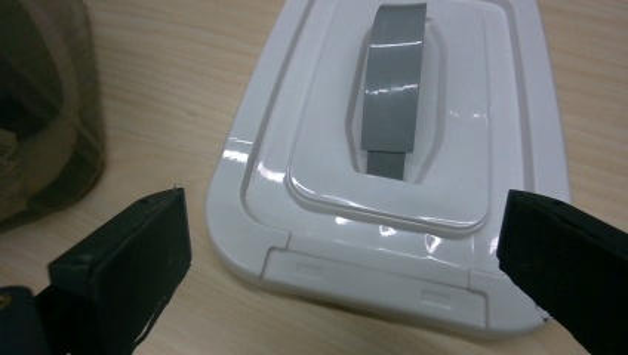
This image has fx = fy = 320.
What's the range from the camera to the spot at <34, 238>? The distance from the camera to the spot at <34, 238> is 0.158 m.
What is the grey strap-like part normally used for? Lifting or carrying by hand
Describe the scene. A white plastic lid or container with rounded corners and a grey handle sits on a light wood-grain surface. Two black gripper fingers reach in from the left and right edges. A dark, partly see-through object is cut off at the upper left.
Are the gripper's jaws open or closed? Open
